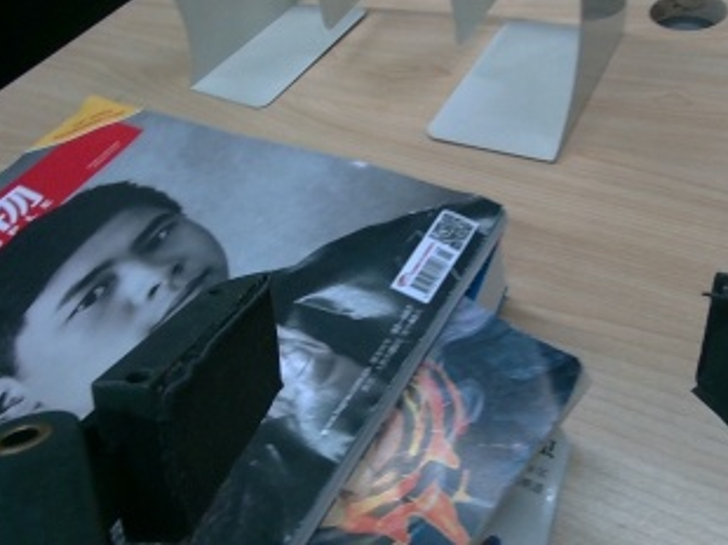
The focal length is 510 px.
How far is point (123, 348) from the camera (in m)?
0.179
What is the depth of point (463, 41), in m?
0.338
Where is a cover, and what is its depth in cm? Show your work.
Position in the image: (496, 386)
Edge pixels: (390, 416), (507, 491)
Size in the image = √((507 − 390)² + (491 − 416)²) = 139 px
Actual size ≈ 4.0 cm
Depth = focal length × actual size / size in the image = 510 × 4.0 / 139 = 14.7 cm
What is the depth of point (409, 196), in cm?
19.6
